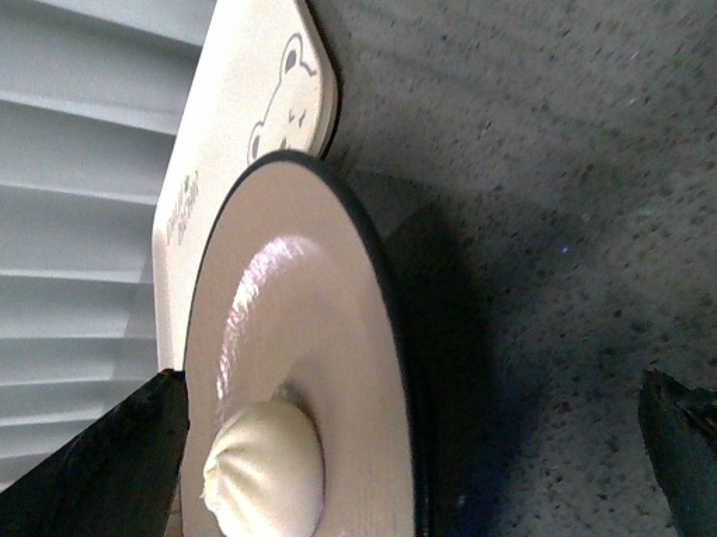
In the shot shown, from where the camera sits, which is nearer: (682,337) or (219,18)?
(682,337)

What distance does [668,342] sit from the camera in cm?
12.8

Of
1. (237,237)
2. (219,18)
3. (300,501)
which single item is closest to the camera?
(300,501)

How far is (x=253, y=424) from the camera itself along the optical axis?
8.40 inches

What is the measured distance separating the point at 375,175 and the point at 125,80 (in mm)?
428

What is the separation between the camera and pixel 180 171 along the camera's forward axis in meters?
0.599

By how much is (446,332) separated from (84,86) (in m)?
0.507

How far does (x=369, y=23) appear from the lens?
0.872 feet

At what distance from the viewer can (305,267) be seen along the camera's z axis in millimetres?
230

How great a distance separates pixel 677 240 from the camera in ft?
0.421

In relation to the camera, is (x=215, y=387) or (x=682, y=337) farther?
(x=215, y=387)

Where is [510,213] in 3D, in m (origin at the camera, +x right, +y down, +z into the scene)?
(0.047, -0.017, 0.174)

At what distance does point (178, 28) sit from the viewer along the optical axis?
535 mm

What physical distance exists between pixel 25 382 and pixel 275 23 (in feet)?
2.686

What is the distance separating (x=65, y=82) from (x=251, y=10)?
0.768ft

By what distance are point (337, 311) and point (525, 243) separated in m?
0.081

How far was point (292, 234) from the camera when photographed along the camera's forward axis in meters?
0.225

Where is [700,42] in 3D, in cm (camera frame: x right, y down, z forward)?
(7.9, -5.2, 12.7)

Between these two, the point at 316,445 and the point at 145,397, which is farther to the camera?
the point at 316,445

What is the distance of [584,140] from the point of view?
0.153 meters

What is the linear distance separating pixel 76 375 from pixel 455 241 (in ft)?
3.084

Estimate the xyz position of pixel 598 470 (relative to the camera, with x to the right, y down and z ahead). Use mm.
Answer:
(60, 51, 140)

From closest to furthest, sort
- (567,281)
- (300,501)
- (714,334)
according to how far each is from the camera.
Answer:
1. (714,334)
2. (567,281)
3. (300,501)
